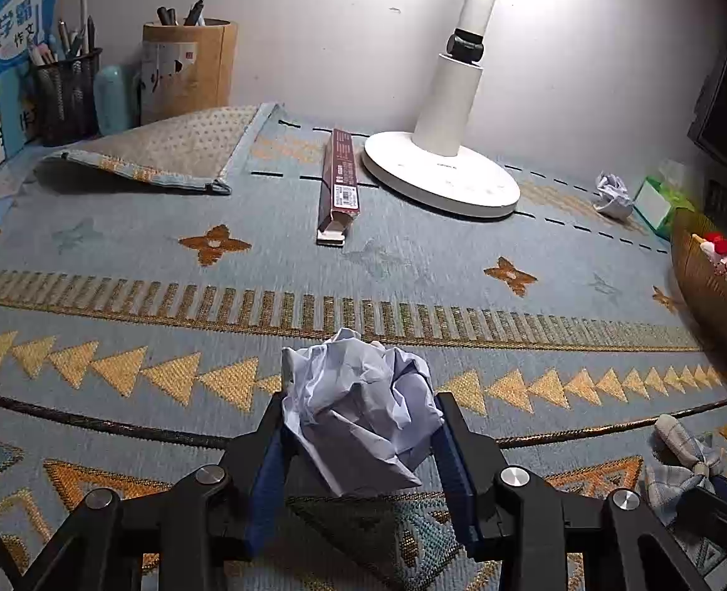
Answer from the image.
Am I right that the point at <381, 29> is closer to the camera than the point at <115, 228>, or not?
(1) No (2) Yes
1
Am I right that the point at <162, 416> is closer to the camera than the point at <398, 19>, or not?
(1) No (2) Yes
2
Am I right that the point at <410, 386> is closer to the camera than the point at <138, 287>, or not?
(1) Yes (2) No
1
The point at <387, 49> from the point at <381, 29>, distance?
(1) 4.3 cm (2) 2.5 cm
2
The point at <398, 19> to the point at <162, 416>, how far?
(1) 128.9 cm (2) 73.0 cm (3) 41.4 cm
3
